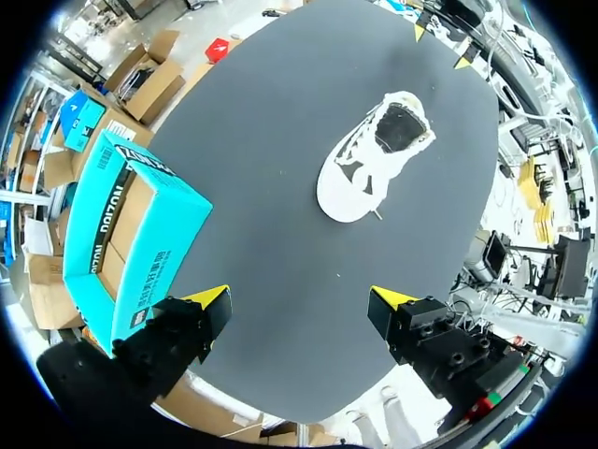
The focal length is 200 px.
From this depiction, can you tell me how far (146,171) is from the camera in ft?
0.576

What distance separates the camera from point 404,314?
68 mm

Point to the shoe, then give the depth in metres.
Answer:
(374,154), 0.222 metres

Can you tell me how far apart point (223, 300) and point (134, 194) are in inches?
15.15

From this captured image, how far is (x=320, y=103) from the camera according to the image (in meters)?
0.311

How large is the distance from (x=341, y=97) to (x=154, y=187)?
1.090ft

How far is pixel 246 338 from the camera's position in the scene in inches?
11.80

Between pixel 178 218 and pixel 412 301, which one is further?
pixel 178 218

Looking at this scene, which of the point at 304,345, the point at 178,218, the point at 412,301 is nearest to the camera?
the point at 412,301

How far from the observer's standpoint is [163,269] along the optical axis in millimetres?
249

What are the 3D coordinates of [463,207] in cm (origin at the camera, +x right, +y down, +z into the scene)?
(33.3, -2.6, 30.2)

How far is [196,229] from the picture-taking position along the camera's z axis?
0.966ft

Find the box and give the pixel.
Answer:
(132,238)

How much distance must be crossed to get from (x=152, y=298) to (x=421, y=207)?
50.0 cm

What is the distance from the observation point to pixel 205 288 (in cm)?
30.4

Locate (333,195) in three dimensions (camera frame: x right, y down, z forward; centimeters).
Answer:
(4.4, -3.4, 27.0)

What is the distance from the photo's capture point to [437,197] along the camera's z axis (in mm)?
303

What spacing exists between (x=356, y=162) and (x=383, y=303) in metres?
0.194

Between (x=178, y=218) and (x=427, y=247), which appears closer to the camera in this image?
(x=178, y=218)
